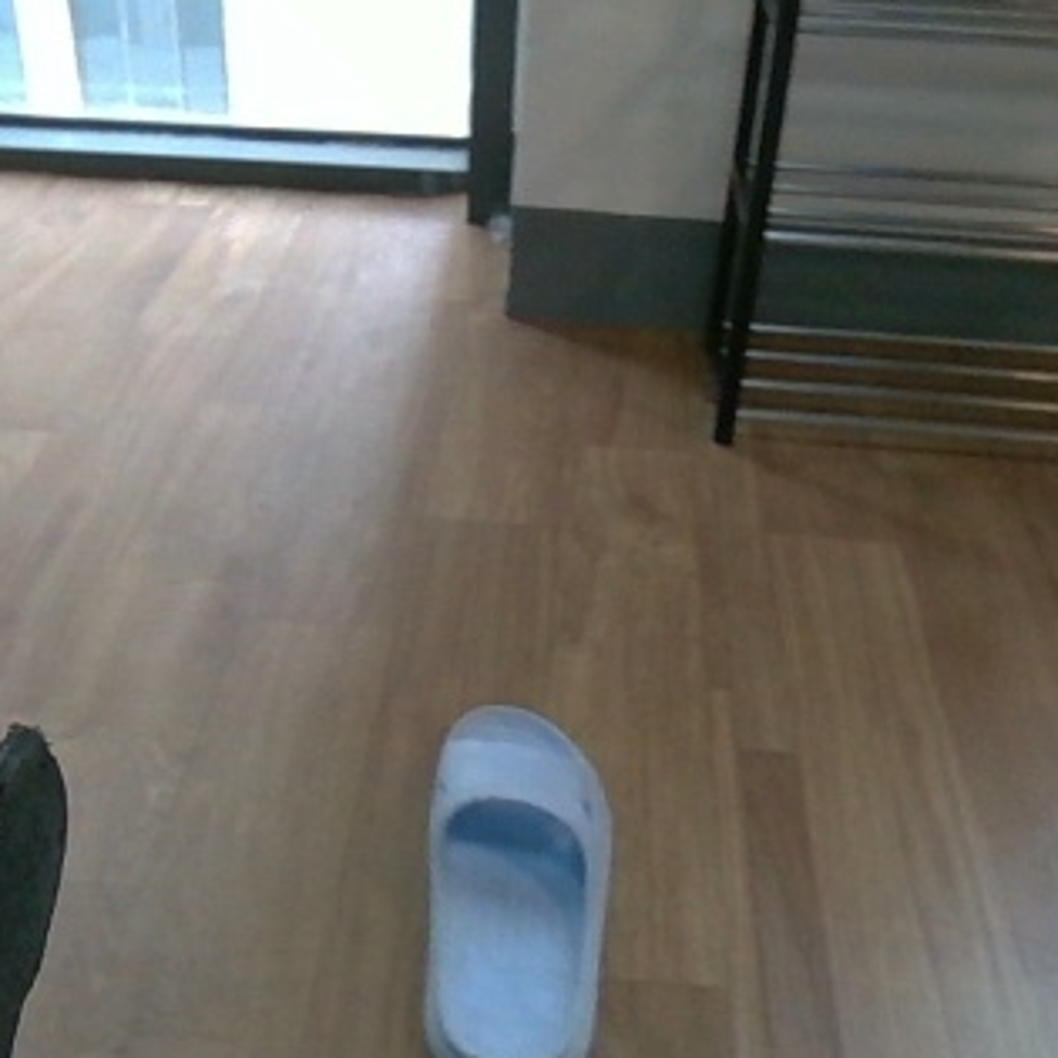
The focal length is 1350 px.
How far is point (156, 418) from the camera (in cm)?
116.9
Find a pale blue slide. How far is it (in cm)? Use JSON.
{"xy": [518, 794], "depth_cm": 74.2}
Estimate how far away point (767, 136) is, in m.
1.04
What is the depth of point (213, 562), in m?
0.98
